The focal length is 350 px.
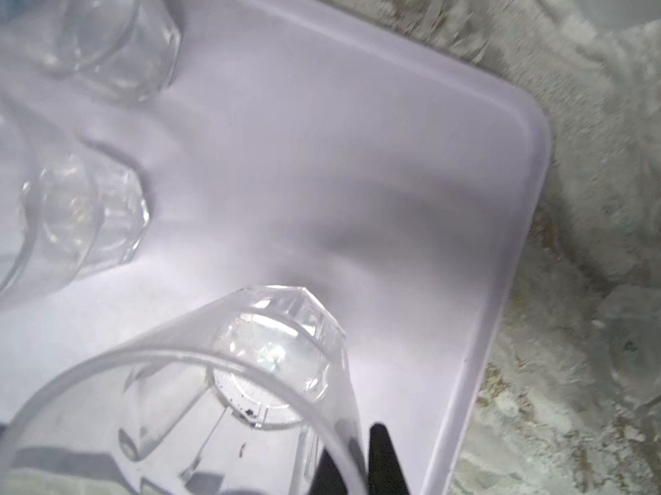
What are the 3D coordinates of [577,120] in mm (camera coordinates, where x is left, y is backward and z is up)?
(-159, -211, 76)

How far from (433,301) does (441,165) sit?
0.078 metres

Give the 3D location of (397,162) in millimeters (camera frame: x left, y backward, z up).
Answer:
(-41, -207, 48)

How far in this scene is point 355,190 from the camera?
0.207m

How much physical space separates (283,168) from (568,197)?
0.180 metres

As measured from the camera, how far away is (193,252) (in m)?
0.207

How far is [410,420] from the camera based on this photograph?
0.212 meters

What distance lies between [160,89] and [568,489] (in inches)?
13.44

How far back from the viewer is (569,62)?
210 millimetres

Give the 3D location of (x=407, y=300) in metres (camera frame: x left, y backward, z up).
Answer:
(-0.047, -0.209, -0.030)

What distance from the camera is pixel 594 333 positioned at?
0.215 metres

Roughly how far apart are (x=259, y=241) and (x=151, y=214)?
60 millimetres

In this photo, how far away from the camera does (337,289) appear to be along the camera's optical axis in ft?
0.685

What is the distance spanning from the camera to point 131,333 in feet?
0.681

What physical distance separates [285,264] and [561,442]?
209 mm

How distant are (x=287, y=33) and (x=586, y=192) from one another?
206 millimetres

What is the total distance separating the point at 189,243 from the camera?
20.7 cm

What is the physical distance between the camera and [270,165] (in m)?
0.206
